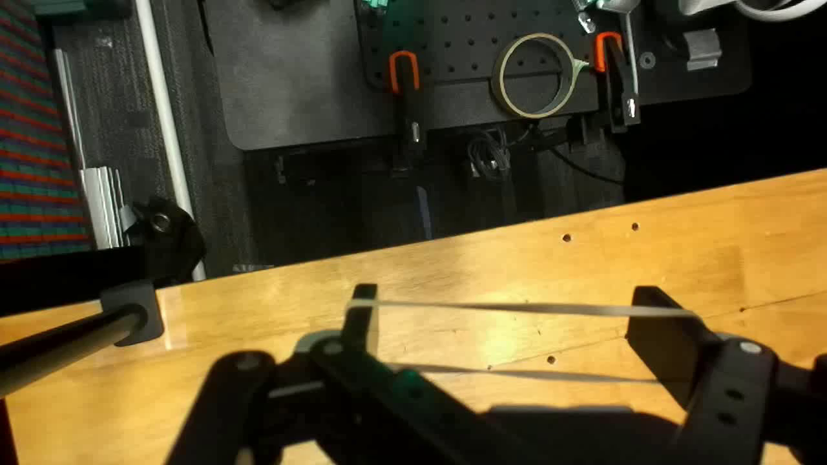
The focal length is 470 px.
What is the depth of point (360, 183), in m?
1.371
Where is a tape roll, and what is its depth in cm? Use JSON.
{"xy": [498, 79], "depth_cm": 53.5}
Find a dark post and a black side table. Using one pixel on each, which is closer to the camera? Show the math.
Dark post: at (133, 312), depth ≈ 43.0 cm
Black side table: at (278, 97), depth ≈ 52.2 cm
Comparison: 43.0 < 52.2
Closer to the camera: dark post
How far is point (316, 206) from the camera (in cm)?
135.4
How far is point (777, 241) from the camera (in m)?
0.561
